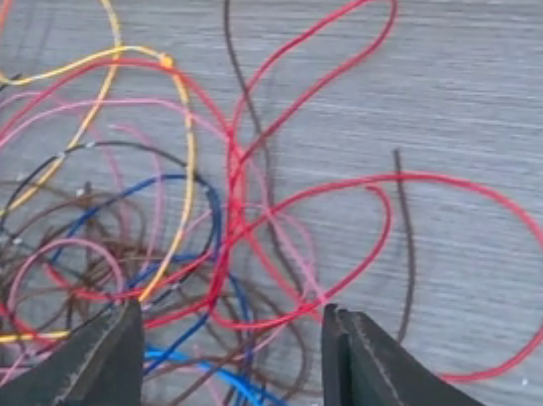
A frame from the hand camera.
So how far away from us is pixel (63, 103) in this picture? [millimeters] Digits only. 373
What's the depth of pixel (39, 9) in this frame? [millimeters] Digits only. 397
Pixel (5, 19) — depth? [millimeters] Digits only. 402
